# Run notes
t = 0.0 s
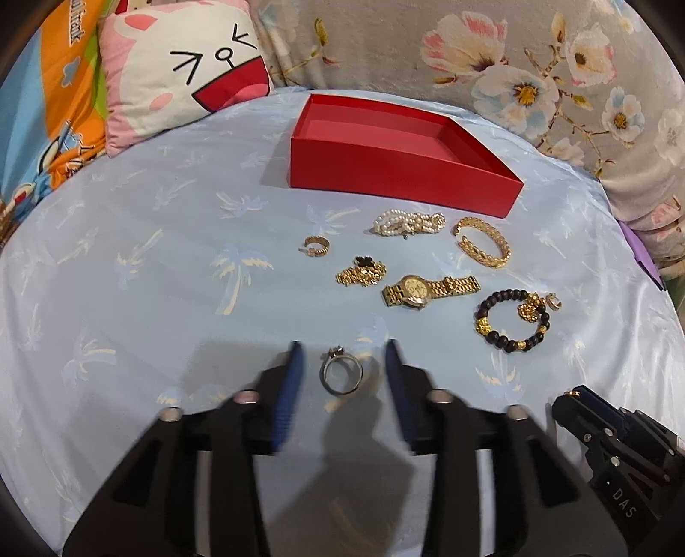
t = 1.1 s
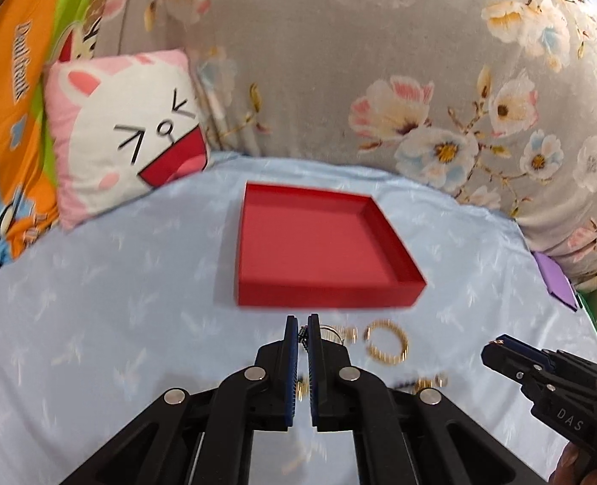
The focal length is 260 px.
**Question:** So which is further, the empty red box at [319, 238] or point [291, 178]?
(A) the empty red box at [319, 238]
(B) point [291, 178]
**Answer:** B

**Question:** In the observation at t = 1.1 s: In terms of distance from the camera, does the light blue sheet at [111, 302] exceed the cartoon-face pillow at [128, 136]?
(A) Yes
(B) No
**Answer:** B

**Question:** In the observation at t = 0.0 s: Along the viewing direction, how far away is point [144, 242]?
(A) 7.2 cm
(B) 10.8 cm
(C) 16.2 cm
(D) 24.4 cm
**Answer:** C

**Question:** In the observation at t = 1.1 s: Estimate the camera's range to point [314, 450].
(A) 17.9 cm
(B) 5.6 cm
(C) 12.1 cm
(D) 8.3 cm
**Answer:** A

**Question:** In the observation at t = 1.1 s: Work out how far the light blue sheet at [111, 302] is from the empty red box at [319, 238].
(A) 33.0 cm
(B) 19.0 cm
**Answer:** A

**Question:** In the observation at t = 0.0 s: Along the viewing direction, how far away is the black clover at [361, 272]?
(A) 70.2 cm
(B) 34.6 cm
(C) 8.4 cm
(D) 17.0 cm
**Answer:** D

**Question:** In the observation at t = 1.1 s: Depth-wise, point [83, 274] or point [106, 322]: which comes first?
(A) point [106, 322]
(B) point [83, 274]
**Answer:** A

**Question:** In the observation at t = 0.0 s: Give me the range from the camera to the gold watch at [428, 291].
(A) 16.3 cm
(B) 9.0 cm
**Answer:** A

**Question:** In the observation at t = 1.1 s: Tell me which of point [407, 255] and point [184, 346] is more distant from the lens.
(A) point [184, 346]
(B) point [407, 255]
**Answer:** B

